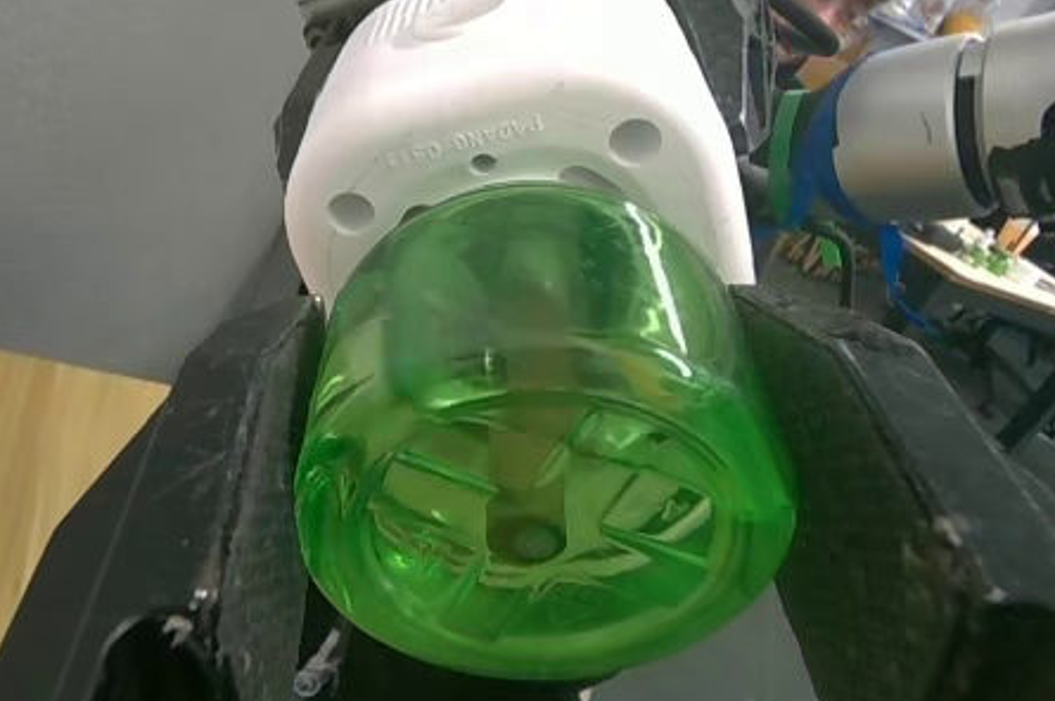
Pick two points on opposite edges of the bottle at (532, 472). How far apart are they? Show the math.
Real size ≈ 4.9 cm
Edge pixels: (438, 204), (604, 676)
Size in pixels = √((604 - 438)² + (676 - 204)²) = 500 px
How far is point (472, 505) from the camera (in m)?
0.083
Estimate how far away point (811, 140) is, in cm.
34.7
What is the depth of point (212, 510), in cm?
6.4
